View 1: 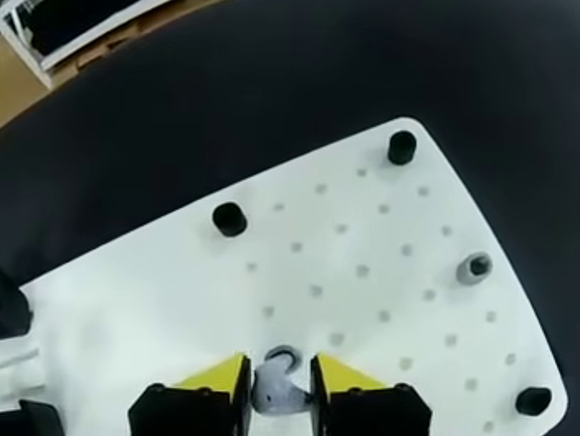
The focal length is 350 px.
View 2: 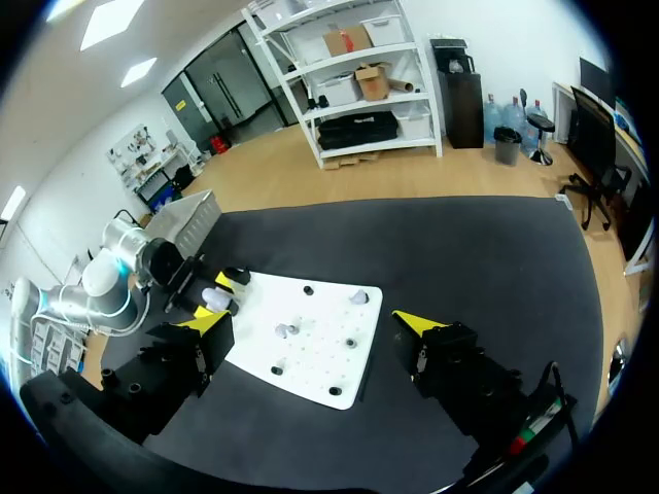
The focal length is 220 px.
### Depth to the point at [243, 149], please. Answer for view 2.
~380.1 cm.

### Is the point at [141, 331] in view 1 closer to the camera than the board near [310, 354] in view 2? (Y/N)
Y.

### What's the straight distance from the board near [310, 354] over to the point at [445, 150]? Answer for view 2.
~205.7 cm.

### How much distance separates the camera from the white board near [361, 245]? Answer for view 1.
~13.8 cm.

